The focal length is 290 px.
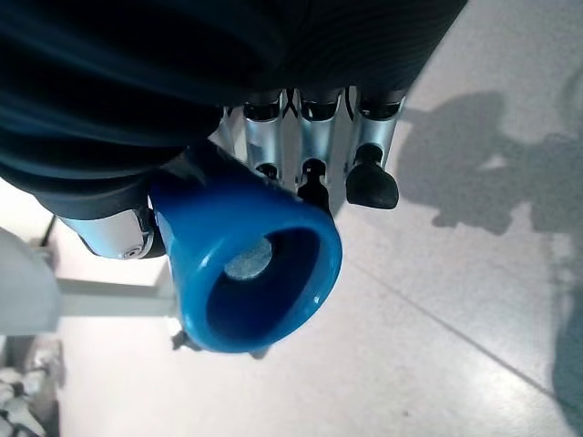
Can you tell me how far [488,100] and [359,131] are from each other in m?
0.356

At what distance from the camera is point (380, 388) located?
37.7 cm

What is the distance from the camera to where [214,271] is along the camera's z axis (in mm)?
59

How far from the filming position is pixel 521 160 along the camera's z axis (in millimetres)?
332

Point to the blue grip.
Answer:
[246, 265]

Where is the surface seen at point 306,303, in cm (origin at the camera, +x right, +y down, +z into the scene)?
(0.8, 2.0, 8.1)

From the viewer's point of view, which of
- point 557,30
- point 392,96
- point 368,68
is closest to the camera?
point 368,68

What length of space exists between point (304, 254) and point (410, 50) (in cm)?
5.4

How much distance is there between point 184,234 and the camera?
0.062 m

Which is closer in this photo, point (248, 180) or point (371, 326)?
point (248, 180)

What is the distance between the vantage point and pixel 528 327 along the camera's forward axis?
0.986 feet

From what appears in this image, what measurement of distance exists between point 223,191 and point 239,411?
552mm

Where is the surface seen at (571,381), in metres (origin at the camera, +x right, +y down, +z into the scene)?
(0.284, 0.144, 0.272)

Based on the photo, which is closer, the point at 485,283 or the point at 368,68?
the point at 368,68

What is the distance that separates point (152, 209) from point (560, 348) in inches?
15.53

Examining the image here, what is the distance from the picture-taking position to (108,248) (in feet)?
0.279

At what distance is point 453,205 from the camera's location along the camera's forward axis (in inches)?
14.45

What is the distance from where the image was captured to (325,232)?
71 mm
